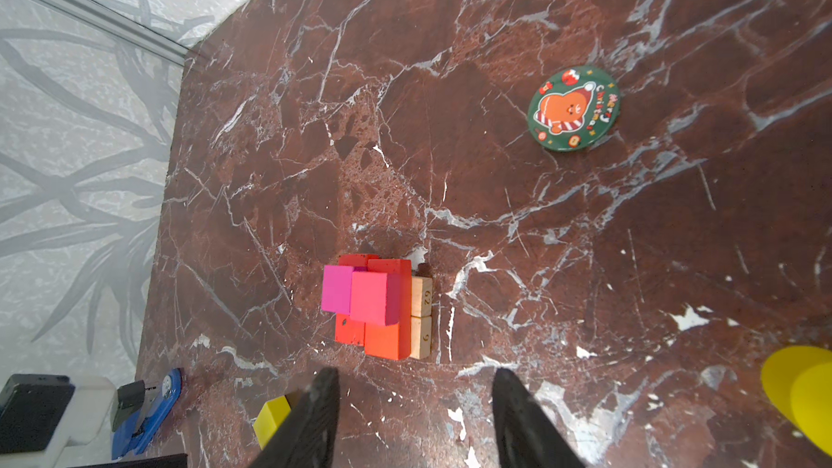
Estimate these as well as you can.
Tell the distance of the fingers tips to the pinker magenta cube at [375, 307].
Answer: 11 centimeters
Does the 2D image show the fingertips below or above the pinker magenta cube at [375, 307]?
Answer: Below
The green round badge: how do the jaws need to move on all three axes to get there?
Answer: Right by 10 centimeters; up by 5 centimeters; forward by 13 centimeters
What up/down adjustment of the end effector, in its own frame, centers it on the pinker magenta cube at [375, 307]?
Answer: Down by 6 centimeters
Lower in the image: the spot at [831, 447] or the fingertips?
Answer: The spot at [831, 447]
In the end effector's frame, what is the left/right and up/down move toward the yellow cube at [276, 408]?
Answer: Left by 12 centimeters; down by 19 centimeters
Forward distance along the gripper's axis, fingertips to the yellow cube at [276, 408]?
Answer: 12 centimeters
